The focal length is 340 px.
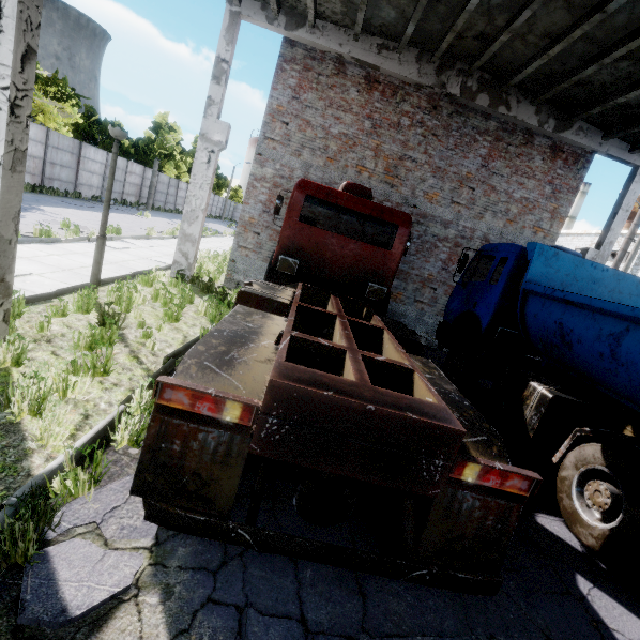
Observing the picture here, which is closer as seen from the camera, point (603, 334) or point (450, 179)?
point (603, 334)

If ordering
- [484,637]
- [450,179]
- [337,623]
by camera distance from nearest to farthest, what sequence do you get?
[337,623], [484,637], [450,179]

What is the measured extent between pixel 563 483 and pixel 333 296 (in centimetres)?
437

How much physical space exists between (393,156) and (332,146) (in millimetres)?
1994

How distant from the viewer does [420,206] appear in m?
11.3

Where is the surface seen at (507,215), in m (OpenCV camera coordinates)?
(6.38, -3.57, 11.43)

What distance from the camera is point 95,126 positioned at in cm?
3313

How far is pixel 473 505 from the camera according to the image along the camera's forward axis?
100 inches

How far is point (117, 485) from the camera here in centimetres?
303

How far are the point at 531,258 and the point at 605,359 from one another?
2539mm

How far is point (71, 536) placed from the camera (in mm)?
2601

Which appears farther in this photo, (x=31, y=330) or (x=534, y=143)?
(x=534, y=143)

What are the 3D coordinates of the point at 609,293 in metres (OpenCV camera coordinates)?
(5.82, -0.54, 6.74)

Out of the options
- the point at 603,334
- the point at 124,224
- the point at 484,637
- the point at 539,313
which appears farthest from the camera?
the point at 124,224

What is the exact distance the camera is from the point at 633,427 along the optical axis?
181 inches

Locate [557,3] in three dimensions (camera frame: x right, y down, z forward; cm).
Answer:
(487, -650, 684)

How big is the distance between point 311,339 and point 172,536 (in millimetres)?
1983

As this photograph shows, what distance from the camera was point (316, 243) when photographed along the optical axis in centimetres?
778

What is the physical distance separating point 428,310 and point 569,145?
697 centimetres

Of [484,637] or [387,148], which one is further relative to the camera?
[387,148]

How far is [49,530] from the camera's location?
259 cm

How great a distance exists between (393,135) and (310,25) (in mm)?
3697

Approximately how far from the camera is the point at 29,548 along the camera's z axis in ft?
7.47
